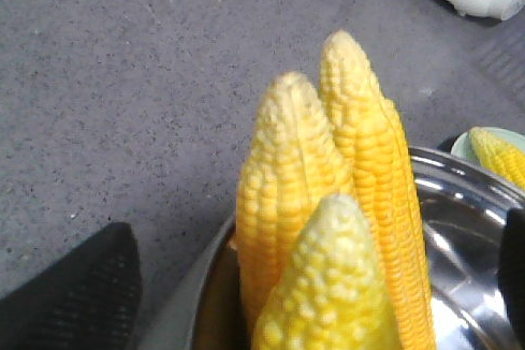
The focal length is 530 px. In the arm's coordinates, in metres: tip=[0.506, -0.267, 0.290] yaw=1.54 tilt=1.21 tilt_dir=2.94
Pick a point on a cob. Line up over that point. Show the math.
Cob: pixel (368, 129)
Where the gripper would land: (316, 253)
Offset right in the picture ≈ 0.034 m
Offset up in the picture ≈ 0.076 m
Picture right, in the arm's axes = (cos(yaw), sin(yaw)) = (cos(1.54), sin(1.54)) = (0.031, 1.000)
Picture up, in the arm's axes = (-sin(yaw), cos(yaw)) = (-1.000, 0.031)
Move = offset right × picture right + offset up × picture up = 0.034 × (0.031, 1.000) + 0.076 × (-1.000, 0.031) = (-0.075, 0.036) m
Target = tip + move = (0.506, -0.267) + (-0.075, 0.036) = (0.431, -0.231) m
Length of the move = √((-0.075)² + 0.036²) = 0.083 m
Lined up before moving (within 0.02 m)? 0.083 ≥ 0.02, so no
